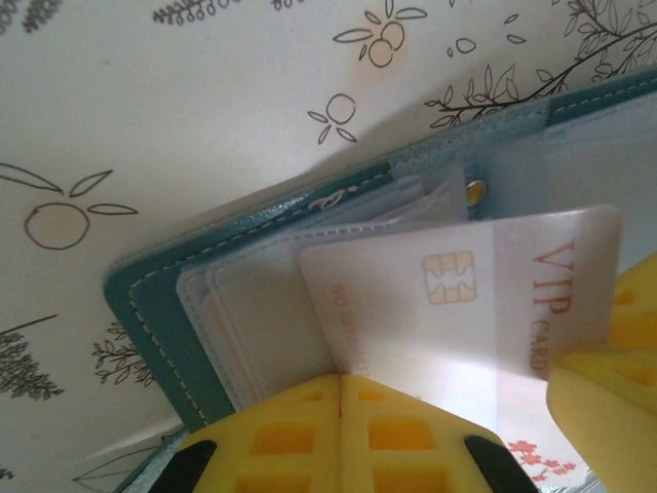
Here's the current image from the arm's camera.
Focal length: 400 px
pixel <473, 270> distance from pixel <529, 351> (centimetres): 2.3
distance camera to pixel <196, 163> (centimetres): 6.8
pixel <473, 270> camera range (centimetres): 7.2
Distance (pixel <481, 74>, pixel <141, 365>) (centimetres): 9.3
